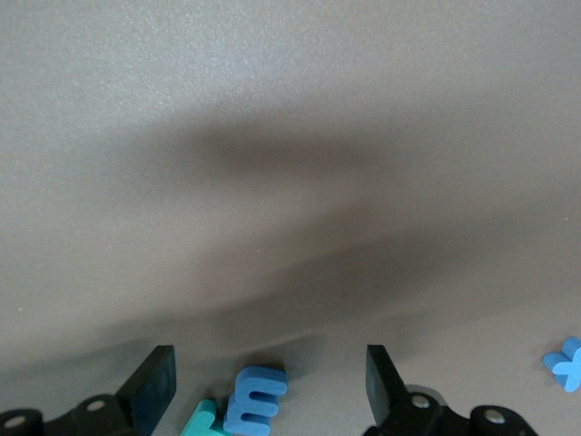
(1) Tell me the distance between the camera and the teal letter at (202, 421). Use centimeters. A rough figure will do. Just the number.
Solution: 17
(2) Distance of the spot at (477, 153) from the lens in centimeters? A rough figure will do. Just the number.
Solution: 15
(3) If I'm looking through this camera, how far away is the spot at (343, 403) in centimeters? A rough figure will do. Just the number.
Solution: 19
(4) What's the spatial distance between the teal letter at (202, 421) and the spot at (541, 274) in centimeters? A rough figure will do. Just the number.
Solution: 18
(5) Please estimate how far the spot at (89, 351) lies from the spot at (138, 67). Use centimeters. A rough figure will do. Just the number.
Solution: 13
(6) So how far away from us is the spot at (89, 351) in this picture in centimeters? A rough figure will do. Just the number.
Solution: 16
(7) Compared with the spot at (350, 313), is the spot at (138, 67) farther from the camera?
Solution: No.
